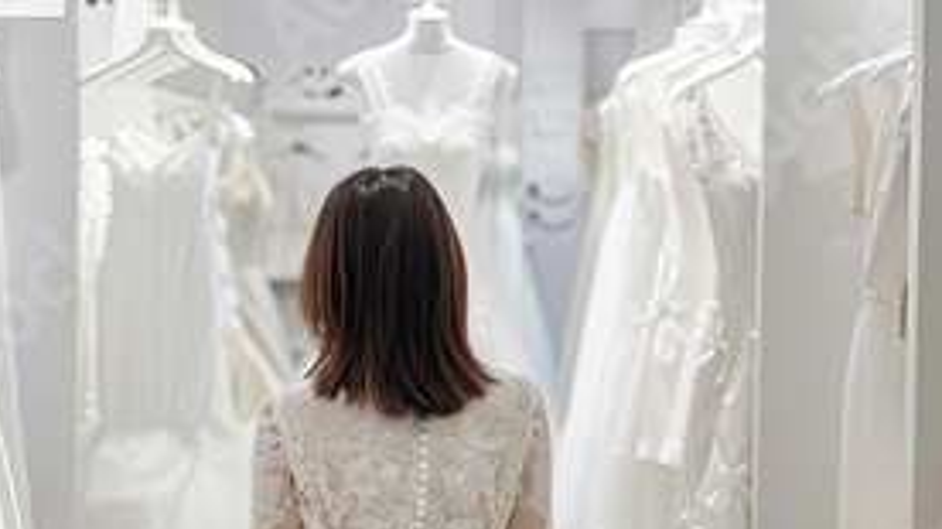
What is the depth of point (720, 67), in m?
3.96
